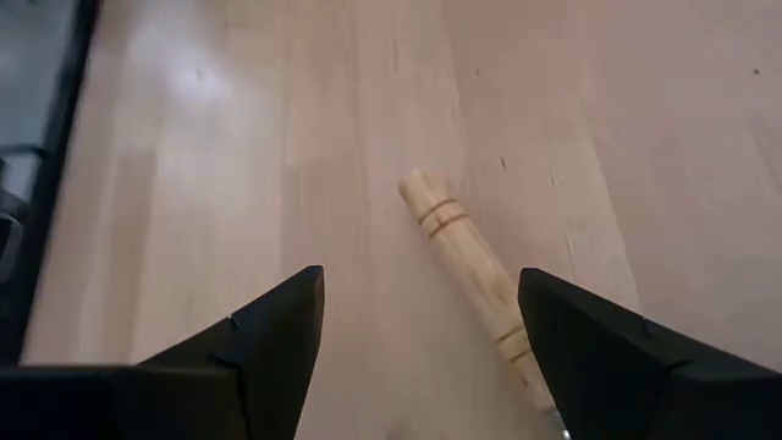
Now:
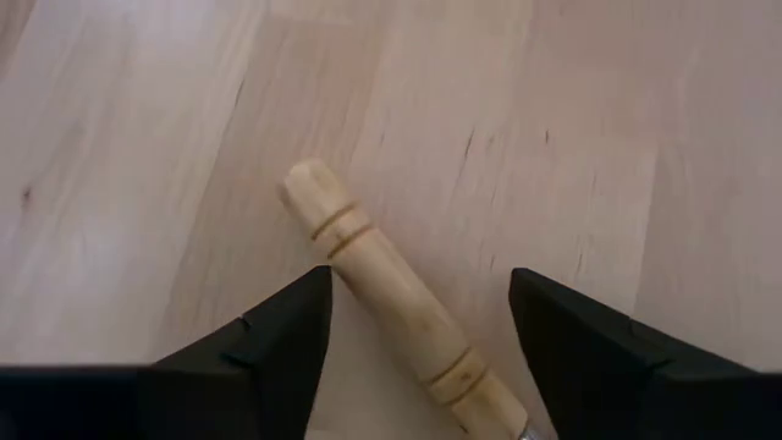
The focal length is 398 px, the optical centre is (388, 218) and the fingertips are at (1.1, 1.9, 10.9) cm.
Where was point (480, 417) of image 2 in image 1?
[534, 375]
